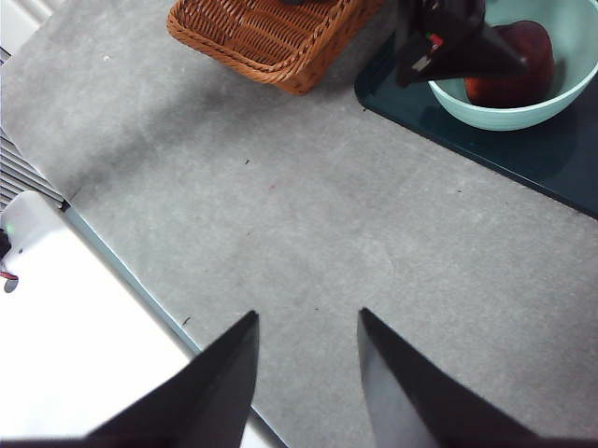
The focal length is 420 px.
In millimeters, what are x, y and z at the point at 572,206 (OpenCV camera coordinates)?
(184, -11, 293)

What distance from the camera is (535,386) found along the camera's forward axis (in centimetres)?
26.1

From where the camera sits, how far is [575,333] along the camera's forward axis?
0.869 feet

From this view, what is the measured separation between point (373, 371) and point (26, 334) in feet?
1.411

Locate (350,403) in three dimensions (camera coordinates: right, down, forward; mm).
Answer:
(31, 125, 292)

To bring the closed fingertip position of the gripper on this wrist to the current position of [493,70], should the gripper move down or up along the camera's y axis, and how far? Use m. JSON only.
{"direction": "up", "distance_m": 0.127}

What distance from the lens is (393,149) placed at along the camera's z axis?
0.359m

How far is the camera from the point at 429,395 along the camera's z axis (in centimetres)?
7.7

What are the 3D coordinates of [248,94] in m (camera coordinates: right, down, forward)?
(-0.061, -0.134, 0.441)

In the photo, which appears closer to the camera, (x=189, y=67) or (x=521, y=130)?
(x=521, y=130)

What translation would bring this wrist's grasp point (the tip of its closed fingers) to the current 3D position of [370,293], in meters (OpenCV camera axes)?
(0.047, 0.024, 0.194)

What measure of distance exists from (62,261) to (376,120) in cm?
34.4

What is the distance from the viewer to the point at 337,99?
0.400 meters

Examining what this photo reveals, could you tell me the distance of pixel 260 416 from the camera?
31.0 cm

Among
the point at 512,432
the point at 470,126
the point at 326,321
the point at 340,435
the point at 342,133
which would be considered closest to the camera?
the point at 512,432

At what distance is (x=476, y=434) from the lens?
66 mm

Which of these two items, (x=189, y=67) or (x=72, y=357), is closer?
(x=72, y=357)

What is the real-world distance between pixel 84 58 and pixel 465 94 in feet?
1.629

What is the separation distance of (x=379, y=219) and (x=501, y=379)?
0.456 feet

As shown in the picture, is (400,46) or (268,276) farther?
(268,276)

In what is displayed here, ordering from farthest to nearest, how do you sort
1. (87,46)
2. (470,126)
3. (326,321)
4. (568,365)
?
(87,46) → (470,126) → (326,321) → (568,365)

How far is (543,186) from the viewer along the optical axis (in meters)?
0.299

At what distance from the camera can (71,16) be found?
2.041ft

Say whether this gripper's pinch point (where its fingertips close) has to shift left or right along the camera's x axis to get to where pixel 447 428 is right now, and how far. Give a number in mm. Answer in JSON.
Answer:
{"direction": "right", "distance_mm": 21}

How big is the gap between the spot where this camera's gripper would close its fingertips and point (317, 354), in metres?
0.201

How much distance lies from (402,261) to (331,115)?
159mm

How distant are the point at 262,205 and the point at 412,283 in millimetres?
150
